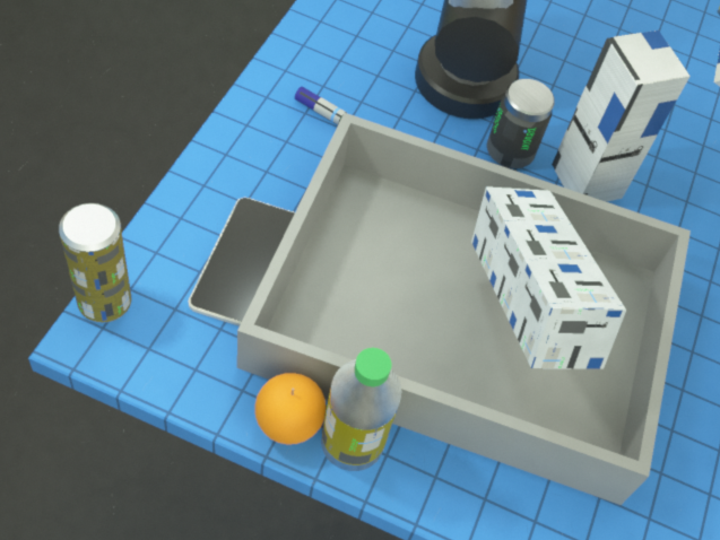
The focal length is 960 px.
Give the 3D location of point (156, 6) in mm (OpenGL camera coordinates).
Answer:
(-539, 701, -2571)

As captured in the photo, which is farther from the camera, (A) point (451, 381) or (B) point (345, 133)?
(B) point (345, 133)

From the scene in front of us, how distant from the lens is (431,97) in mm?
1175

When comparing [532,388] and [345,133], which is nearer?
[532,388]

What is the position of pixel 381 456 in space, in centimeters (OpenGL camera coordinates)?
(2.1, -18.0, -92.3)

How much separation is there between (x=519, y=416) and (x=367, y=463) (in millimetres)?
167

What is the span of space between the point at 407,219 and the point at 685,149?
389 millimetres

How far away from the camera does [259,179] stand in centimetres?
109.2

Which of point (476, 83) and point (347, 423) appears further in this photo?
point (476, 83)

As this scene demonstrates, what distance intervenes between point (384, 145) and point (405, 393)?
31.0 cm

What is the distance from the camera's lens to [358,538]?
1840mm

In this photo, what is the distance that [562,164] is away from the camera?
3.710 ft

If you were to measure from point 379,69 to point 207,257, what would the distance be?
1.165 feet

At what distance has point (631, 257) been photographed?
1.075 meters

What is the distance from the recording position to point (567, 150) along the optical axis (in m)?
1.111

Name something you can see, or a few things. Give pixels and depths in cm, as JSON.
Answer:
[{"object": "bottle", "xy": [361, 410], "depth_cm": 81.4}, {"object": "phone", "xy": [240, 260], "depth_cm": 101.9}, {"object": "jar", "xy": [520, 123], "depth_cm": 107.8}, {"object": "box", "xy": [619, 114], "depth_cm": 99.2}]

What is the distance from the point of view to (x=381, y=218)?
1078 mm

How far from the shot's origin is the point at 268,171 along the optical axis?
110.0cm
